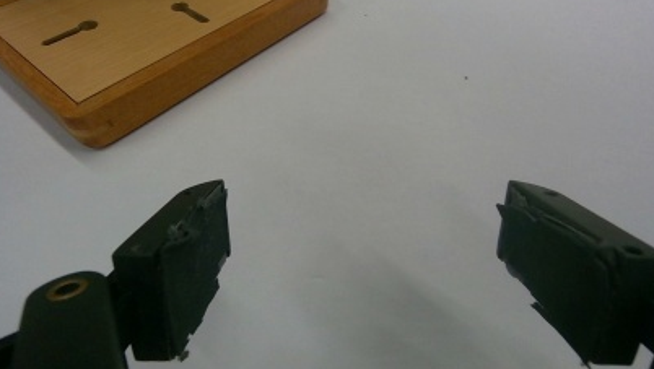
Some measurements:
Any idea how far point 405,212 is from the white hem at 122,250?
No white hem in view, so I can't say.
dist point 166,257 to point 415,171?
12.0 centimeters
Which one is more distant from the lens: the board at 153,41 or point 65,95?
The board at 153,41
